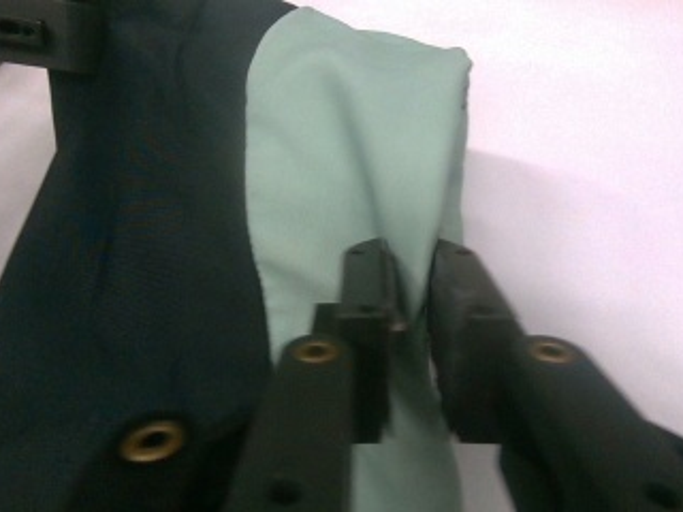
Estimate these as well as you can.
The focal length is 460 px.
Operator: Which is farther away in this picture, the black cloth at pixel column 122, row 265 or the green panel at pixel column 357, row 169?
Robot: The black cloth is deeper.
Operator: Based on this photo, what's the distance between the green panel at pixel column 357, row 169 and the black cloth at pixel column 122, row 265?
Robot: Looks like 112 millimetres.
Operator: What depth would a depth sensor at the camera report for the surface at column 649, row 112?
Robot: The surface at column 649, row 112 sits about 229 millimetres away.
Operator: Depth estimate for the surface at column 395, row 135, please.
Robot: The depth is 109 millimetres.
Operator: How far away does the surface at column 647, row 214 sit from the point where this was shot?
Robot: Approximately 199 millimetres.
